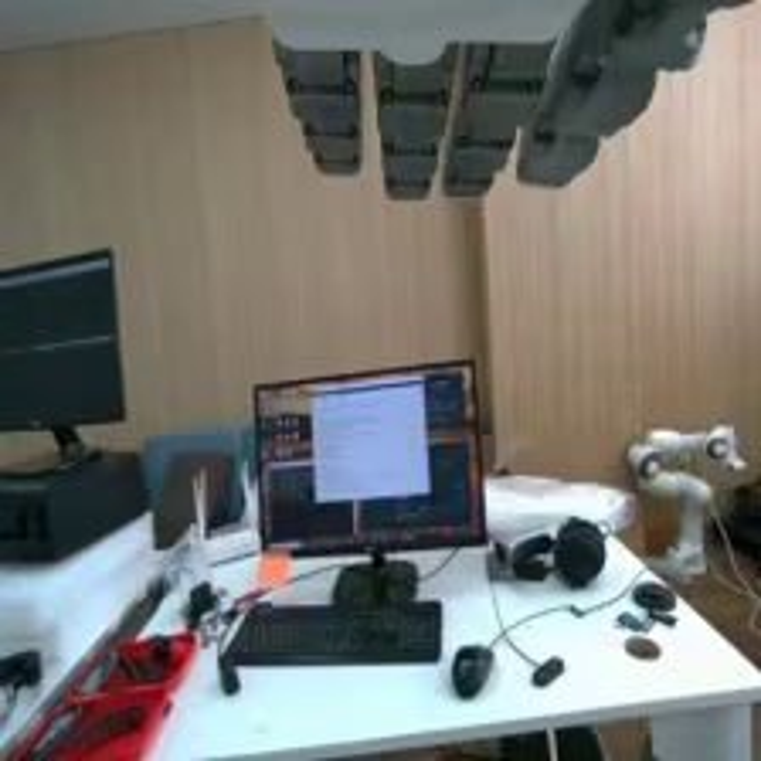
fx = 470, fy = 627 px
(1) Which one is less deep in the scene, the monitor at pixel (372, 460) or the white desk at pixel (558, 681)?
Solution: The white desk
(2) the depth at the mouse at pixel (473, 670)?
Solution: 78.9cm
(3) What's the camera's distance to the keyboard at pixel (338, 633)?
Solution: 95.4cm
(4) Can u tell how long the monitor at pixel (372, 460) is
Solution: 52.1cm
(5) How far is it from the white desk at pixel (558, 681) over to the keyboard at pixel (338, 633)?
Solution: 42.6cm
